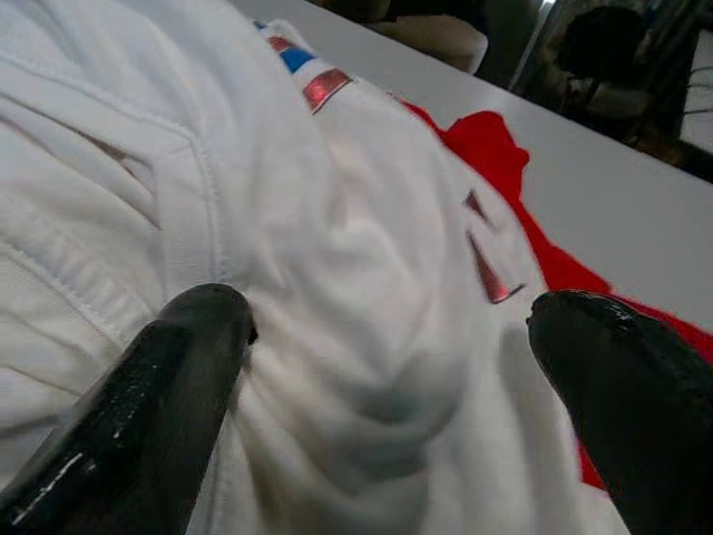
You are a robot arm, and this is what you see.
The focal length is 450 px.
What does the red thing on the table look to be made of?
It looks like soft fabric.
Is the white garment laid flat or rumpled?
Rumpled, with loose folds
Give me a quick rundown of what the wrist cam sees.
Two black gripper fingers are over a bunched-up white garment with some shiny red and blue print on it. A red piece of fabric sticks out from behind it on a pale tabletop. The background past the table edge is dark and cluttered.
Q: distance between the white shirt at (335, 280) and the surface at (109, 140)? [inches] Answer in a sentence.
It's about 2.4 in.
